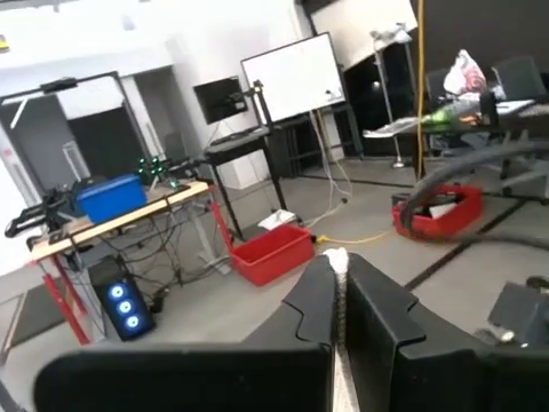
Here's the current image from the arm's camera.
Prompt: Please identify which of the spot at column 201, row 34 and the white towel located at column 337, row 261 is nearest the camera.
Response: white towel located at column 337, row 261

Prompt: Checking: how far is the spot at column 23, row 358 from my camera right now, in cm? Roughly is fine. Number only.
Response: 298

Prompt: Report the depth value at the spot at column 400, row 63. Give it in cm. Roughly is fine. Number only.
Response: 409

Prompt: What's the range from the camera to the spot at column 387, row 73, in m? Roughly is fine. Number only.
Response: 4.28

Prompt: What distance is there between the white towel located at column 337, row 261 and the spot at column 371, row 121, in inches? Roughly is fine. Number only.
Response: 197

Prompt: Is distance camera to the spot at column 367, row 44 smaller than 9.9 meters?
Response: Yes.

